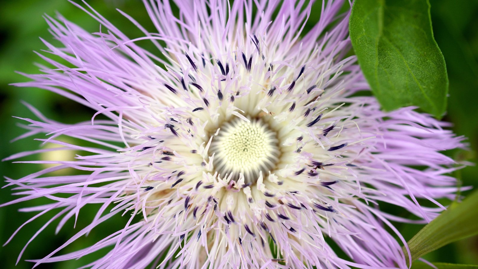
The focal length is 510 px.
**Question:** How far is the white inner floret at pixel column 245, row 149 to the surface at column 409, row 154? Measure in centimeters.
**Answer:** around 3.5 cm

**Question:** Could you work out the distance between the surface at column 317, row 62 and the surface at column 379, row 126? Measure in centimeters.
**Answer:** around 1.8 cm

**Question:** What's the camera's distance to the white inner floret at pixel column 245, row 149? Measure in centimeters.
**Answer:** around 10.4 cm

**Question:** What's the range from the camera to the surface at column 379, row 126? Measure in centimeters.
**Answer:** around 10.2 cm

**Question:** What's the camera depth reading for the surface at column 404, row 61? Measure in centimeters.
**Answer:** around 9.0 cm

